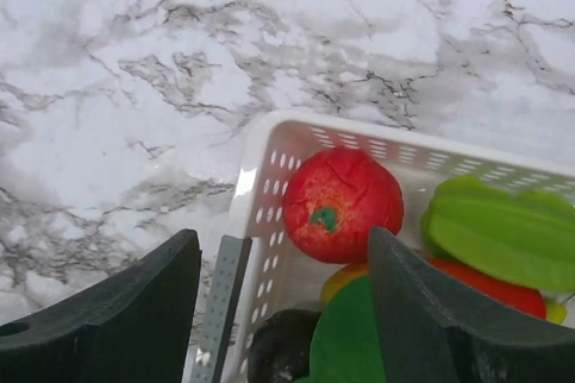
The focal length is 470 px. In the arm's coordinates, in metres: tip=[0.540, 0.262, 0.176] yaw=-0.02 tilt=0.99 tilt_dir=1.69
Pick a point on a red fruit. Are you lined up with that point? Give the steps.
Red fruit: pixel (341, 194)
Where the gripper would land if it went straight down: (323, 233)
Offset right in the image ≈ 0.009 m
Offset up in the image ≈ 0.019 m
Image right, in the arm's axes = (cos(yaw), sin(yaw)) = (cos(-0.02), sin(-0.02)) = (1.000, -0.020)
Image up, in the arm's axes = (-sin(yaw), cos(yaw)) = (0.020, 1.000)
Move = offset right × image right + offset up × image up = 0.009 × (1.000, -0.020) + 0.019 × (0.020, 1.000) = (0.009, 0.019) m
Target = tip + move = (0.540, 0.262) + (0.009, 0.019) = (0.549, 0.281) m
Distance to move = √(0.009² + 0.019²) = 0.021 m
Lined up (within 0.02 m)? 0.021 ≥ 0.02, so no
